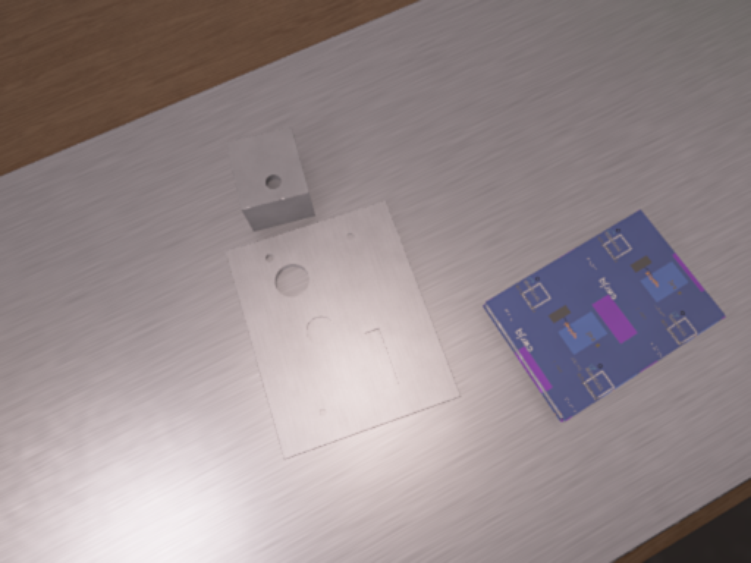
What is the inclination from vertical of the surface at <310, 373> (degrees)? 90 deg
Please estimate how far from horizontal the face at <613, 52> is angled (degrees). 0 deg
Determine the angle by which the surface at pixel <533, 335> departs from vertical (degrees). 90 deg
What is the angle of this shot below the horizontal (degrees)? 73 deg
